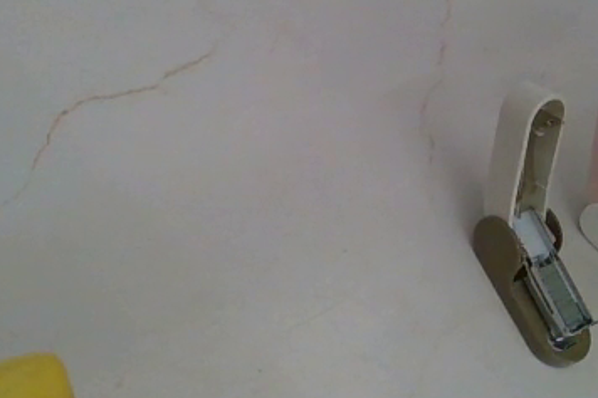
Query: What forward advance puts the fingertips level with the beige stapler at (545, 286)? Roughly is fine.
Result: About 14 centimetres, forward only.
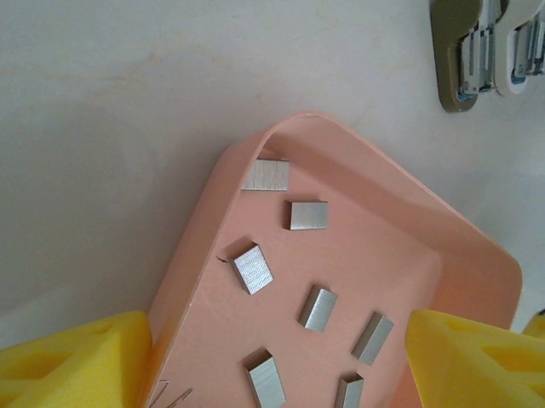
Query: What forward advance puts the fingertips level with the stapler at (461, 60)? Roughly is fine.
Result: About 13 centimetres, forward only.
